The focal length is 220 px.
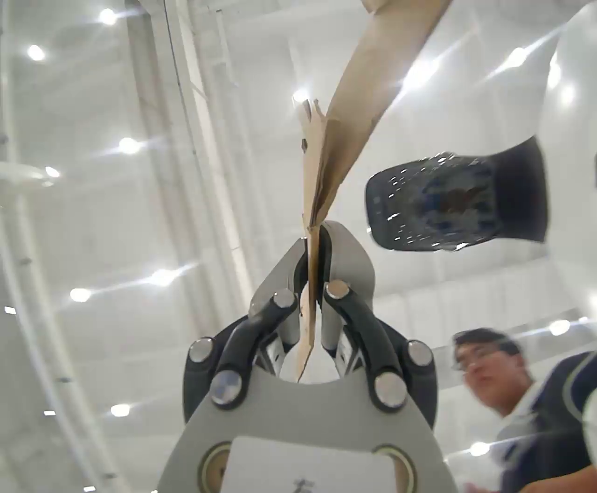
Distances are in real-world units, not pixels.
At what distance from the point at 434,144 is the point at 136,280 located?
16.670 feet

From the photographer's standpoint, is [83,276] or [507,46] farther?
[83,276]

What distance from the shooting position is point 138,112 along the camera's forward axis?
3119mm

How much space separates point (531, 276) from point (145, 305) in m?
6.261

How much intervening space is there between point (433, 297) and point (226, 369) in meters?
4.731

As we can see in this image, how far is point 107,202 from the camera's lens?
10.777 ft

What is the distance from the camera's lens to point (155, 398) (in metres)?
3.379

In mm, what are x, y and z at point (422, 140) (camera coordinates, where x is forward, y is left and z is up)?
(3248, -1696, 1394)

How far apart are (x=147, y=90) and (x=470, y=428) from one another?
296.54 inches

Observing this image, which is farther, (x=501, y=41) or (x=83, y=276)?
(x=83, y=276)

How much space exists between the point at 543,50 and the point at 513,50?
37.2 centimetres

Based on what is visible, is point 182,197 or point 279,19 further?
point 182,197

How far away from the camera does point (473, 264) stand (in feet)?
12.180

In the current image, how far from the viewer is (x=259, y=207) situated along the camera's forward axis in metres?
4.071

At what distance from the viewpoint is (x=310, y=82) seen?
3.203 meters

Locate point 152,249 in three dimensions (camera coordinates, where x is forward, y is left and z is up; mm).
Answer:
(3480, 2505, -214)

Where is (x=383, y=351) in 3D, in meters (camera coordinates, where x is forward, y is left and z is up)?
(0.067, -0.023, -0.035)

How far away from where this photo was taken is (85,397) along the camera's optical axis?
3.362m

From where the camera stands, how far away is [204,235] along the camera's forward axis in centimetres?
381.1

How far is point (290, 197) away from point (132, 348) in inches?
144.58

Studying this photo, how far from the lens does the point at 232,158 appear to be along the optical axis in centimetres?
390.0
